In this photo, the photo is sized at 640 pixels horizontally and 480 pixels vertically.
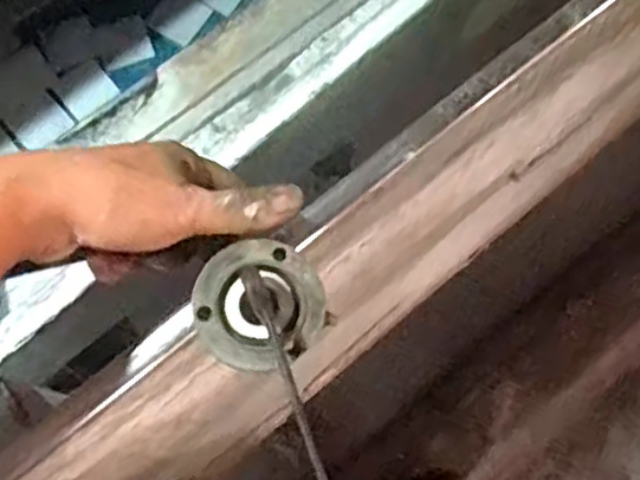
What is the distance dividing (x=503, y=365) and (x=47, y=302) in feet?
2.614

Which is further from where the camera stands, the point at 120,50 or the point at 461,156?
the point at 120,50

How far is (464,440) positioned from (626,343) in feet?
0.964

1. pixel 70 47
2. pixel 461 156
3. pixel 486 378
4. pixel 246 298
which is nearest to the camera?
pixel 246 298

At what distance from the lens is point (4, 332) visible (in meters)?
0.523

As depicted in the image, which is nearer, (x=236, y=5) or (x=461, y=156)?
(x=461, y=156)

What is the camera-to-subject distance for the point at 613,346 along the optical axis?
116.4 cm

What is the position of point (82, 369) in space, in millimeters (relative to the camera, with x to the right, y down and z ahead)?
(-165, 90, 540)

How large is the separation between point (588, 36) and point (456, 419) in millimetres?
776

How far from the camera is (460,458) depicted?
3.697ft

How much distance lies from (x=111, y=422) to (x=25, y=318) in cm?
11.5

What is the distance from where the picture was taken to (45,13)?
0.682 metres

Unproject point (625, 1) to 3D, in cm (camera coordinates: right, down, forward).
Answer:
(19.4, -15.2, 48.3)

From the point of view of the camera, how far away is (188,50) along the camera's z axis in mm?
698

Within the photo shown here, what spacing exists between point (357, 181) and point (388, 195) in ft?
0.125

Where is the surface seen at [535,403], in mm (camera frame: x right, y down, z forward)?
(333, 253, 1177)

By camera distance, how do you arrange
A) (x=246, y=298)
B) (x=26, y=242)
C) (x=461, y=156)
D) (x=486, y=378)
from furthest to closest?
(x=486, y=378), (x=461, y=156), (x=246, y=298), (x=26, y=242)

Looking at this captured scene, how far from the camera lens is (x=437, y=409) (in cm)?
117.9

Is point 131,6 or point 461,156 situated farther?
point 131,6

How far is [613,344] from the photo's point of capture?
1.162 meters

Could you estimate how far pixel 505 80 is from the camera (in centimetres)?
46.5

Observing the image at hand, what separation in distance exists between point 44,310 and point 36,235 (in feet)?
0.634

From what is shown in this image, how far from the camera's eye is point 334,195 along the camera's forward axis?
1.479 feet
